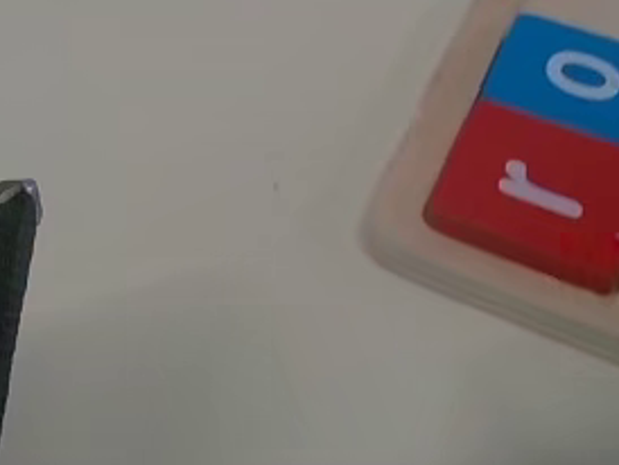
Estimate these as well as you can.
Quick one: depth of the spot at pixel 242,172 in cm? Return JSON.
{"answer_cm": 16.3}
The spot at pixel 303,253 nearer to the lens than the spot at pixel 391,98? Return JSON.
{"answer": true}
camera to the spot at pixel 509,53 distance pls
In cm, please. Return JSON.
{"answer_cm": 17.4}
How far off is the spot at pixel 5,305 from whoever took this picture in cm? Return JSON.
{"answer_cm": 9.2}
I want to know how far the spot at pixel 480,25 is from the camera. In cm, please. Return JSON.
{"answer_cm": 19.2}
